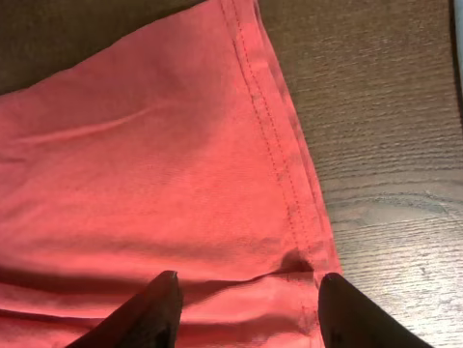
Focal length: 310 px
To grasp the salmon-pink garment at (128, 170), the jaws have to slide left.
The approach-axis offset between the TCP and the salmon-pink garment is 8.7 cm.
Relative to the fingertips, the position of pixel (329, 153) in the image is higher.
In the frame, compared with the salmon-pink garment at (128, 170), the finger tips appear lower.
